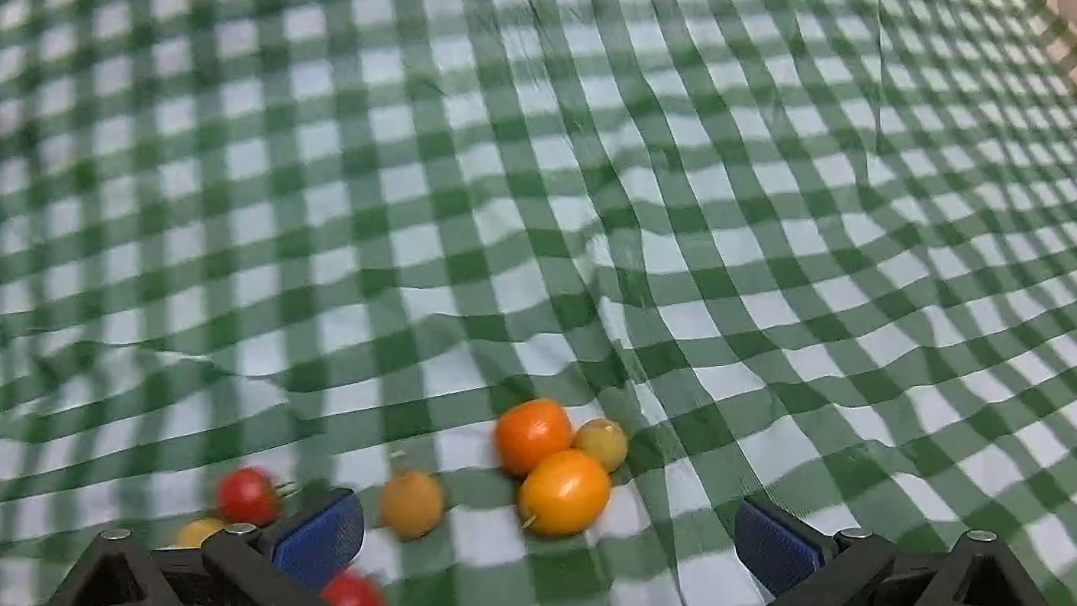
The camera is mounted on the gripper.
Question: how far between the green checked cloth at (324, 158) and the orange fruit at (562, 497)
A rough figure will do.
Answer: About 13in.

